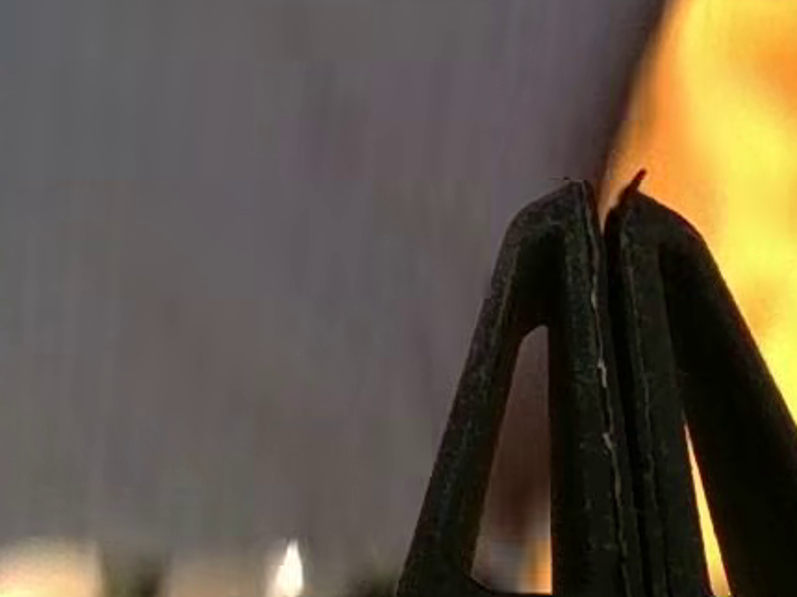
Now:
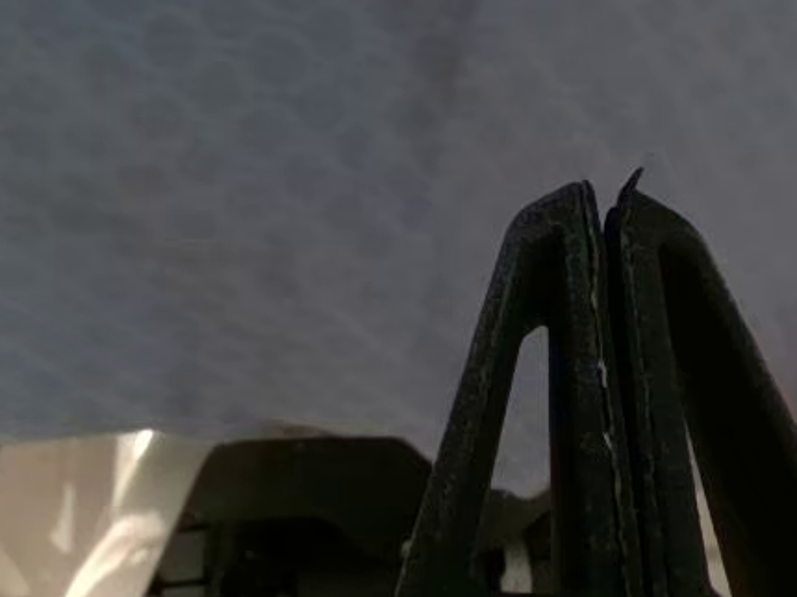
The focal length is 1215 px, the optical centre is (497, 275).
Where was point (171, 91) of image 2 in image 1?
[289, 316]
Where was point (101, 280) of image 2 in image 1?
[243, 443]
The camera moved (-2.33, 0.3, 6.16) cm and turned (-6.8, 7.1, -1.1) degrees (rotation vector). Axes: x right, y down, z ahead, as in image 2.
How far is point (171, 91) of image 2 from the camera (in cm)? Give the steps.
In image 1: (289, 316)
Lens distortion: small
Corrected for the turn = (289, 316) rotated by (6.8, -7.1, 1.1) degrees = (129, 165)
Disparity in y = 165 - 91 = 74 px
Pixels from centre = 165 - 275 = -110 px
Depth = (focal length * move down - pixels from centre * move ahead) / disparity = (1215 * 0.3 - (-110) * 6.16) / 74 = (364.5 - (-677.6)) / 74 = 1042.1 / 74 = 14.1 cm
